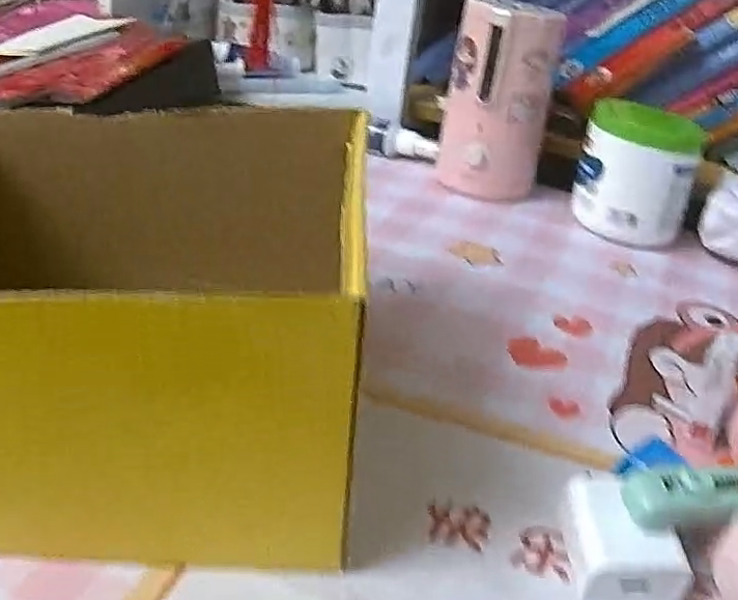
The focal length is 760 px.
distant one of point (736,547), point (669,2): point (669,2)
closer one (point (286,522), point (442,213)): point (286,522)
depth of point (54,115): 40.9cm
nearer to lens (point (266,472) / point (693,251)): point (266,472)
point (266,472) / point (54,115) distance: 26.8cm
